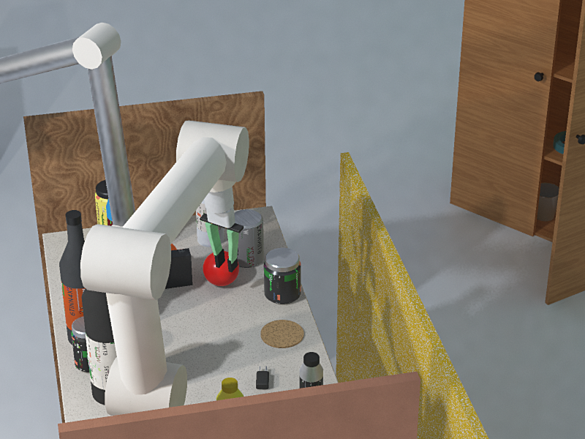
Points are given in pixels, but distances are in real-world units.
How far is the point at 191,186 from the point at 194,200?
0.089ft

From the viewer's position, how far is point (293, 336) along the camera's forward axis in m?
2.832

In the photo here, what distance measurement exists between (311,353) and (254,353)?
202mm

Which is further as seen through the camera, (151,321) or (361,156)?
(361,156)

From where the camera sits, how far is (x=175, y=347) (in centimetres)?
281.2

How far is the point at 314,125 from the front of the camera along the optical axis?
4.966 m

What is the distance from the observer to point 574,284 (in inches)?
161.22

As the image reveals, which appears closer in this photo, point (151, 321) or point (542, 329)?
point (151, 321)

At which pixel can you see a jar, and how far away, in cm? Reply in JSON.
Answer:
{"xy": [282, 276], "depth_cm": 288.2}

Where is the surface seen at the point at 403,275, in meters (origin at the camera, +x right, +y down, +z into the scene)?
(0.226, 0.114, 2.819)

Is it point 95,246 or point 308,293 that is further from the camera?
point 308,293

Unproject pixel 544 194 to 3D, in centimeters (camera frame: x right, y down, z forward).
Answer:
(81.1, -7.9, 445.7)

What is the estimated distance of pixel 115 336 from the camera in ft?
7.580

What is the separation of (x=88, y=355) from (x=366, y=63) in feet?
9.683

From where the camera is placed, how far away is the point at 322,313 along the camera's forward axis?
13.295 feet

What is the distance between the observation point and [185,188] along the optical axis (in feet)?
7.975

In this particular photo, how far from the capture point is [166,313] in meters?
2.905

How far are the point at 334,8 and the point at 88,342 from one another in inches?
134.23

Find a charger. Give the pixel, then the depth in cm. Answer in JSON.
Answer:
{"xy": [262, 380], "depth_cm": 270.3}
